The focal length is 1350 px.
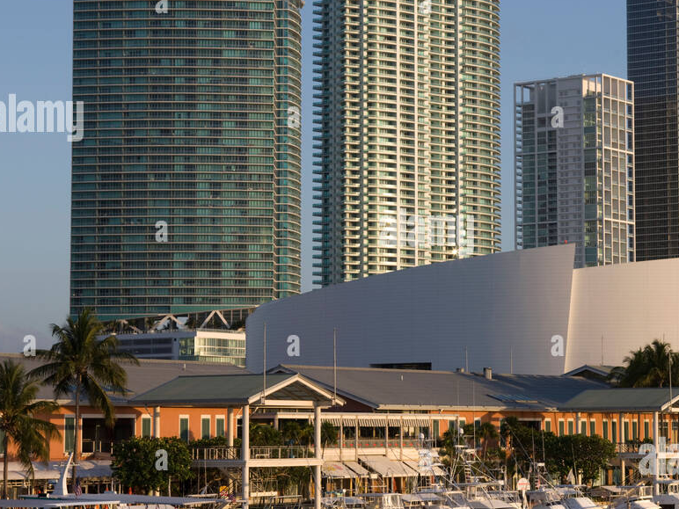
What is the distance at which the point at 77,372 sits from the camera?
75.1m

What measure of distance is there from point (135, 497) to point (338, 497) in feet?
69.0

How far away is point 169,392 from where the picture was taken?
77.0 meters

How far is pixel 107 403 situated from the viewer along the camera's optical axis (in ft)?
246

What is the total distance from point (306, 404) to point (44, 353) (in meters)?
14.7

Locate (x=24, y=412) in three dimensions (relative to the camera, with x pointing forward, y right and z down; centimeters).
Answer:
(7141, -1637, 825)

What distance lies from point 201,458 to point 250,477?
325cm

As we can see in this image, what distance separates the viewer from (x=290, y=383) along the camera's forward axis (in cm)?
7436

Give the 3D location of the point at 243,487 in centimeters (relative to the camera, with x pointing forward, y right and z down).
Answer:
(7049, -499, 1211)

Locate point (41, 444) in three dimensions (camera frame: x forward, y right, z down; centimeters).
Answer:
(7025, -1523, 975)

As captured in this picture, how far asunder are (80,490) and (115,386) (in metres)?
11.9

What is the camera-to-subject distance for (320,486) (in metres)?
77.1

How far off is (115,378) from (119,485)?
5.97m

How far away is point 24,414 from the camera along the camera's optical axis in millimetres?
71215

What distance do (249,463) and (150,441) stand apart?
604 cm

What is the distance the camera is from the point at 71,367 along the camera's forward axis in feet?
246

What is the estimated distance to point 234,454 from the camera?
252 ft

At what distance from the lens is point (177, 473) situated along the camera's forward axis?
73.4 m
